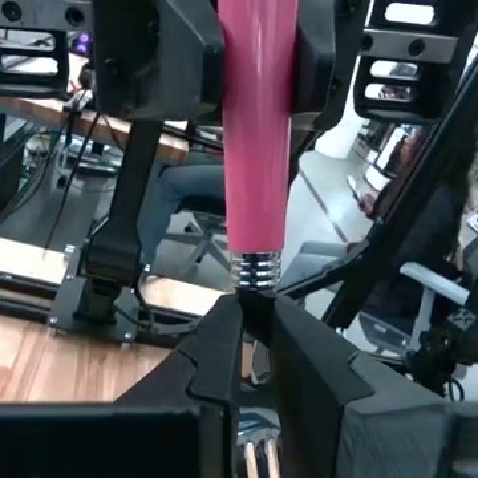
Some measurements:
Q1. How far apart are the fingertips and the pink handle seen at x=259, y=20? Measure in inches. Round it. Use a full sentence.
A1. The Euclidean distance from the gripper fingertips to the pink handle seen at x=259, y=20 is 3in.

